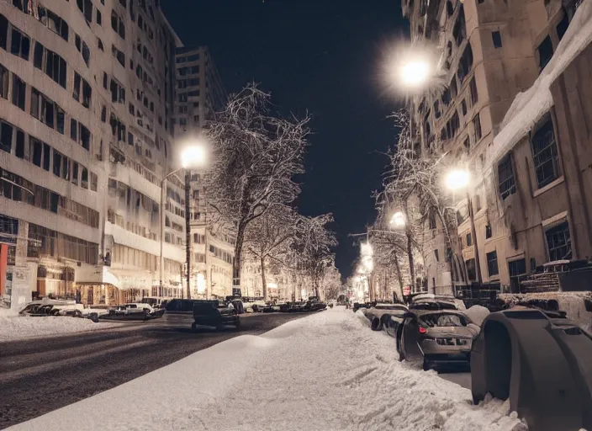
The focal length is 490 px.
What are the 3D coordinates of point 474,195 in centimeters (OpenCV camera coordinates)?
(1364, -151, 3766)

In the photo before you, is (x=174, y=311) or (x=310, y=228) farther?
(x=310, y=228)

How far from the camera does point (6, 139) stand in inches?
1268

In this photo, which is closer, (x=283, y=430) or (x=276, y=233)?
(x=283, y=430)

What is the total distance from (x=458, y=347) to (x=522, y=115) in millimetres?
18982

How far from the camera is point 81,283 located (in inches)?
1748

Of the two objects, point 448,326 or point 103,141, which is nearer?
point 448,326

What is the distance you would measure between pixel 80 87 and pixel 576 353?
4650 cm

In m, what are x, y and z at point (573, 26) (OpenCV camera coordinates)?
(10.87, -7.40, 19.34)

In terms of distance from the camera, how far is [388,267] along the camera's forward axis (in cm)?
7381

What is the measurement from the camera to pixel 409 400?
536 centimetres

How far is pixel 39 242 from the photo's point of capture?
35438 millimetres

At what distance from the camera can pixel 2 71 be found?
32.1m

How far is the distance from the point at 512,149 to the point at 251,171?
1905 cm

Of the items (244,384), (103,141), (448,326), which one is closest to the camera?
(244,384)

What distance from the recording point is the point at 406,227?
139ft

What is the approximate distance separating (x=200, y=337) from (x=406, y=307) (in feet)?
30.7

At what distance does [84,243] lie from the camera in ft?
142

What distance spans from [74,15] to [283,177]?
22690 mm

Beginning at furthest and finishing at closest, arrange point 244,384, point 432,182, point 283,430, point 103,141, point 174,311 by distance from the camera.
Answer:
point 103,141 → point 432,182 → point 174,311 → point 244,384 → point 283,430

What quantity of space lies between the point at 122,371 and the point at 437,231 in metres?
46.2

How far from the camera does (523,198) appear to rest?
26.5 metres

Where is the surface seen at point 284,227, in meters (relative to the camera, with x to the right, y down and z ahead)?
(-1.15, 1.23, 49.78)
